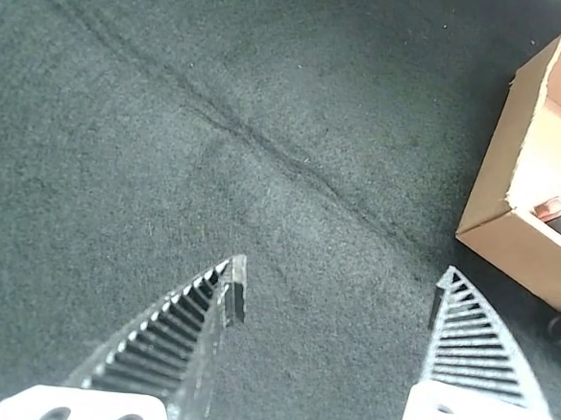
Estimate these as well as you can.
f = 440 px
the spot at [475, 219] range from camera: 21 cm
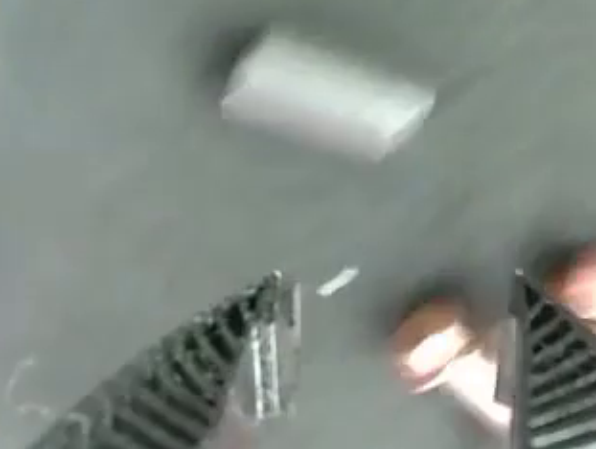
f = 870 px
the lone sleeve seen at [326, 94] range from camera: 19 cm
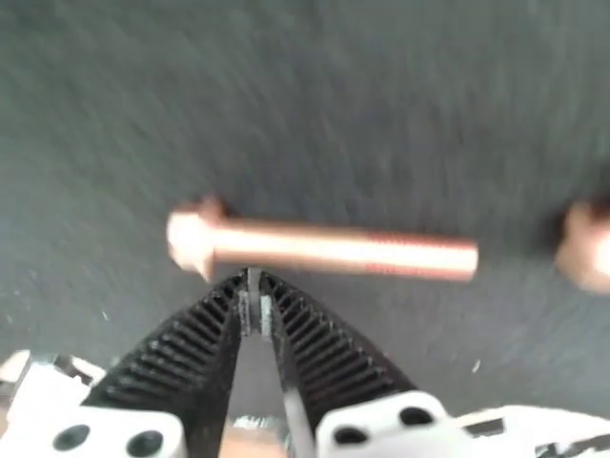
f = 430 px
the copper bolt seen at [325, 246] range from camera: 12 cm
